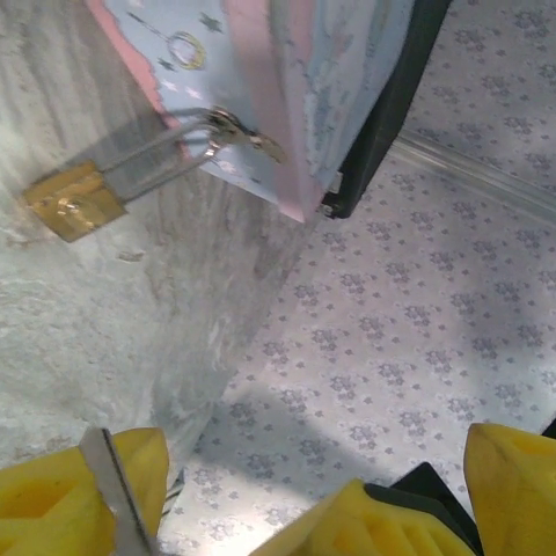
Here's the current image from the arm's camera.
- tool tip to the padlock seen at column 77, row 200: 122 millimeters
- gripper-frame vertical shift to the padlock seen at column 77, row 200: 28 millimeters up
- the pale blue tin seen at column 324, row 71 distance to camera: 158 millimeters
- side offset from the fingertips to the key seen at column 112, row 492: 31 millimeters to the left
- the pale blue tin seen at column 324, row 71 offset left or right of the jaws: 4 millimeters to the right
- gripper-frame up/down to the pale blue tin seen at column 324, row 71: 69 millimeters up
